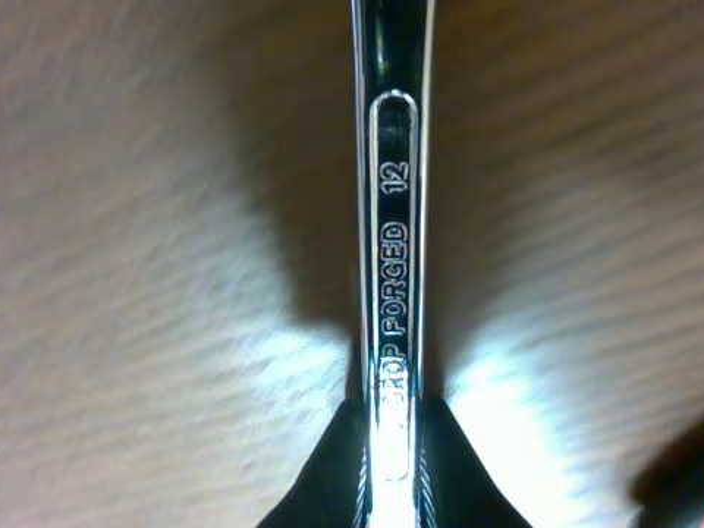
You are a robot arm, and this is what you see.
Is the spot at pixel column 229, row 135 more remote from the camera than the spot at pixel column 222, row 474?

No.

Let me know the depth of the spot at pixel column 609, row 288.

77 millimetres.

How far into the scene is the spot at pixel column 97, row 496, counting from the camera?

123 millimetres.

